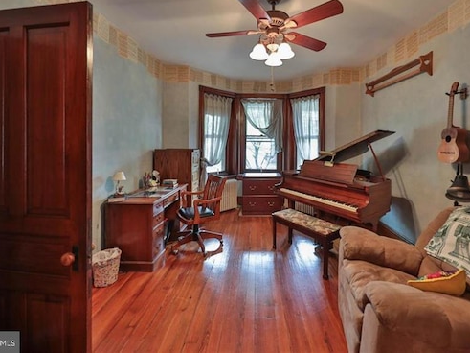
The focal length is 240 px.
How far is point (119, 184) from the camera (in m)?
2.699
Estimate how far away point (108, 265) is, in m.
2.340
